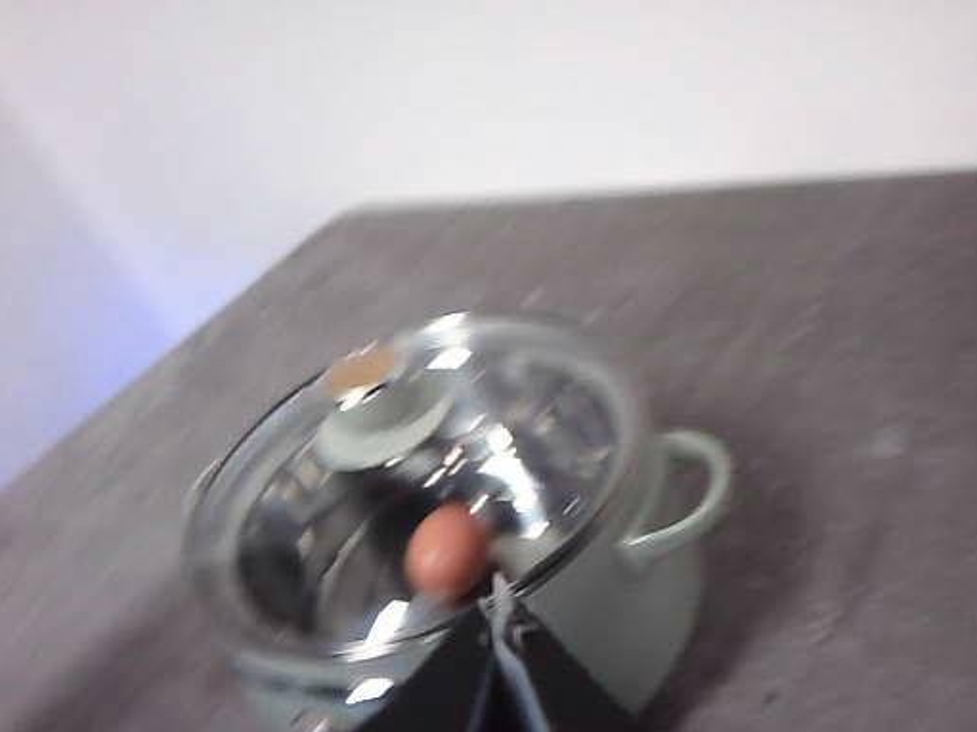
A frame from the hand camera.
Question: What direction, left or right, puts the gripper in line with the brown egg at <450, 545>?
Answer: Left, judging by the image.

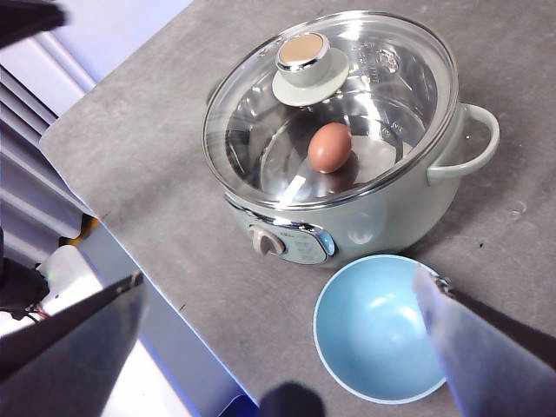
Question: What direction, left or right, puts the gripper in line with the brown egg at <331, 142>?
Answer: Right, judging by the image.

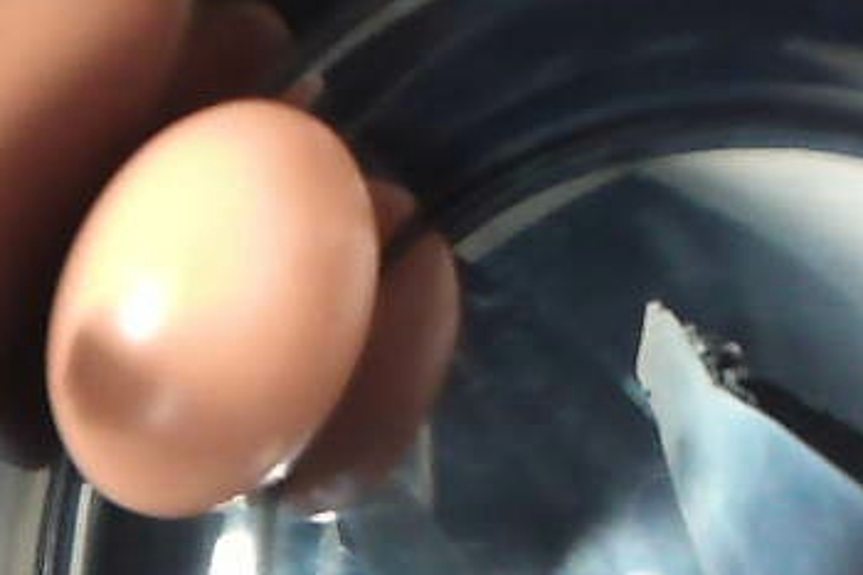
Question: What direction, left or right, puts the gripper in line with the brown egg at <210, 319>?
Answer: Left, judging by the image.

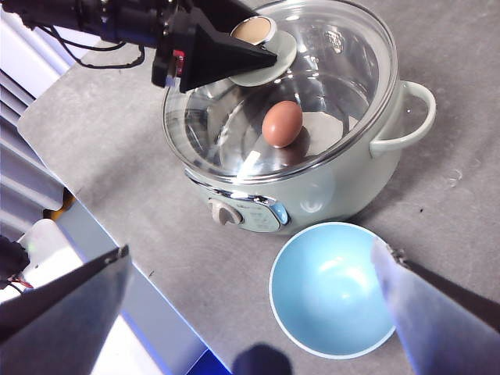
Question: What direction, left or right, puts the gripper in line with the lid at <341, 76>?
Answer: Right, judging by the image.

